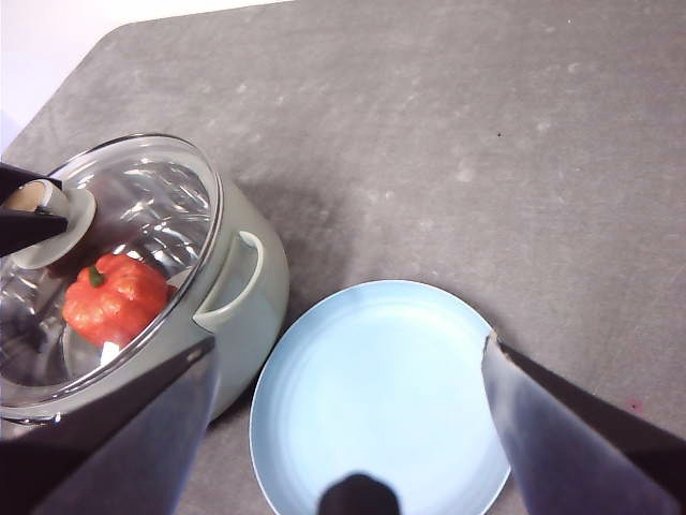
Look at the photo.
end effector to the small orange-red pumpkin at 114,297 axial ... 22.1 centimeters
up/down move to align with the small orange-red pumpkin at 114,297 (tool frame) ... 9.2 centimeters down
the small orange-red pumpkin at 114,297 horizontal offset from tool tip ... 18.1 centimeters to the left
